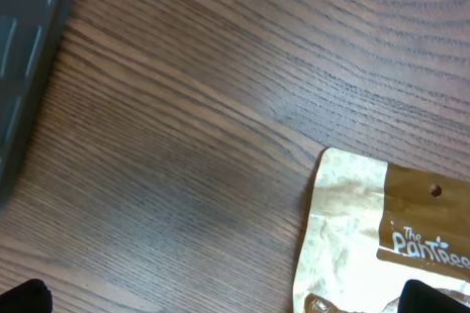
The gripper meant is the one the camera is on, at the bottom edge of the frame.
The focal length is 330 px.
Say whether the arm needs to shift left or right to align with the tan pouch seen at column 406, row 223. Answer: Right
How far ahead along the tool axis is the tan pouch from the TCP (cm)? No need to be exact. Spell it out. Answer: Ten centimetres
